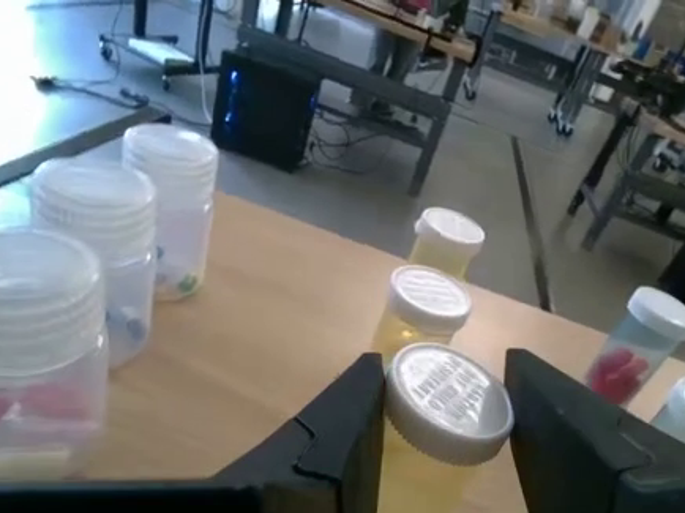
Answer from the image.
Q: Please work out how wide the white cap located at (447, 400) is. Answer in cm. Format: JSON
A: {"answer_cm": 2.5}
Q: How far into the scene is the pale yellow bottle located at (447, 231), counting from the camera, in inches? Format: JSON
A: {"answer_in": 7.7}
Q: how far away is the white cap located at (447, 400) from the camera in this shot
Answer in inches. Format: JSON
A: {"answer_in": 3.7}
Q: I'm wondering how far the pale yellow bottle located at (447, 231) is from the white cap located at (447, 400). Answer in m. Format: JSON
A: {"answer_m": 0.110}
